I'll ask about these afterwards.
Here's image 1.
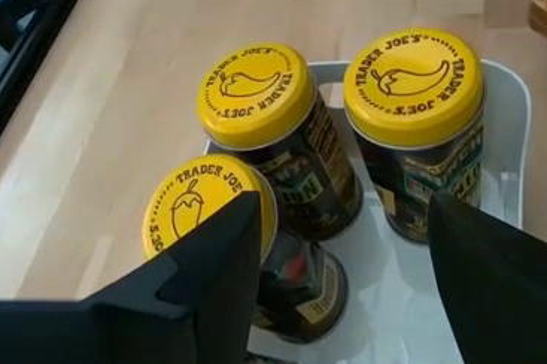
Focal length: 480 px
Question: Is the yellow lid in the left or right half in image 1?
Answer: right

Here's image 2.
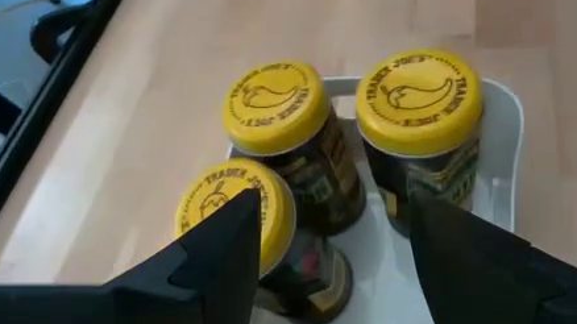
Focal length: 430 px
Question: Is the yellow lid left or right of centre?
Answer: right

